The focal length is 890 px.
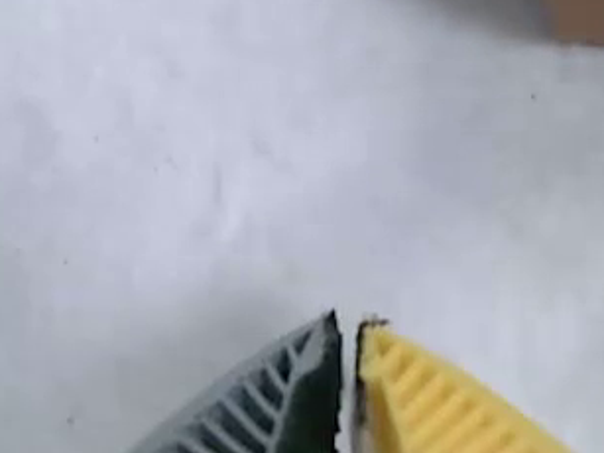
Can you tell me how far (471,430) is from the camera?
0.353ft

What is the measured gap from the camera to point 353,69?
0.599 ft

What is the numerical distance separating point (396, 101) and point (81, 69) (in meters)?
0.073

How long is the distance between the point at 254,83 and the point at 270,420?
9.4 centimetres

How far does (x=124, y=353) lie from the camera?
17.9cm

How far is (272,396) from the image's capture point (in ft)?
0.385

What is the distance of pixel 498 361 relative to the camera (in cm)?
15.6

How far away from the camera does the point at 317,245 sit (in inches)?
6.81

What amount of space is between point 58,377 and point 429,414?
94mm

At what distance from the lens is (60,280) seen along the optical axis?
188mm

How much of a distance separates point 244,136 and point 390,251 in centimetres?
4.1

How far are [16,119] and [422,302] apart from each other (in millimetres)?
101

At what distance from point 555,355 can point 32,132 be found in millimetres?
121

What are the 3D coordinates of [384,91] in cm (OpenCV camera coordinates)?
(1.7, -2.7, 17.9)

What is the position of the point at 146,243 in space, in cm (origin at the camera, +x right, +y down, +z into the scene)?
(-3.1, 0.3, 18.4)

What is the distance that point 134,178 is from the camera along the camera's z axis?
0.623ft

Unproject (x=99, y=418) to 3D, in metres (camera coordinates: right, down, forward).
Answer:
(-0.038, 0.036, 0.176)

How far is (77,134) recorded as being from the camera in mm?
198
